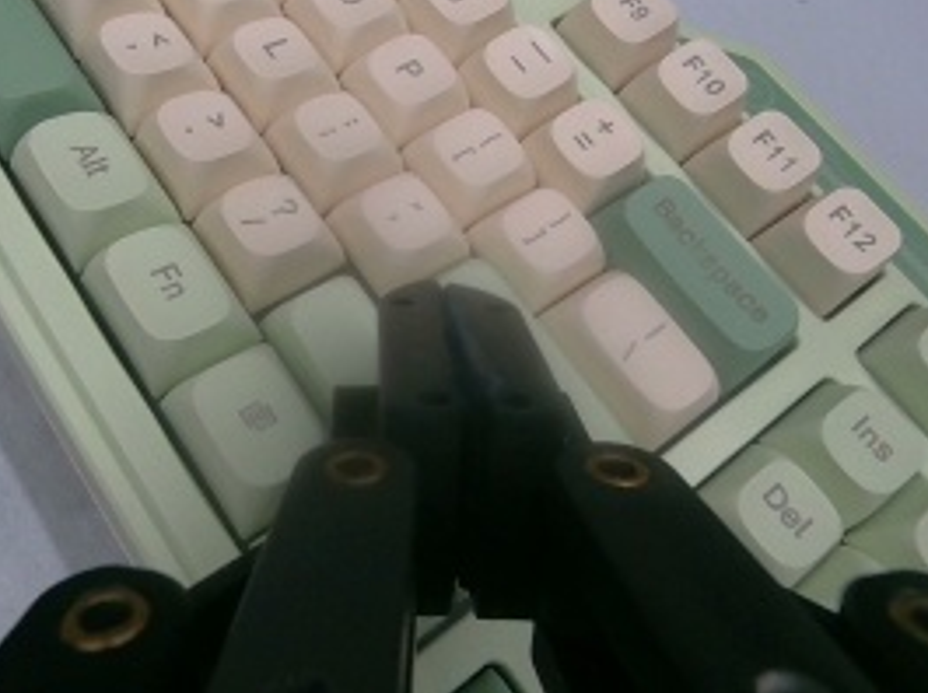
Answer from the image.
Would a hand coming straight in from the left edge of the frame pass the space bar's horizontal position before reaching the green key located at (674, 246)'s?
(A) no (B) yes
(B) yes
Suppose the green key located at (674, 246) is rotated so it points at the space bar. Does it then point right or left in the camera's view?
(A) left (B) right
(A) left
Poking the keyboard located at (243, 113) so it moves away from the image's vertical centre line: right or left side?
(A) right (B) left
(A) right
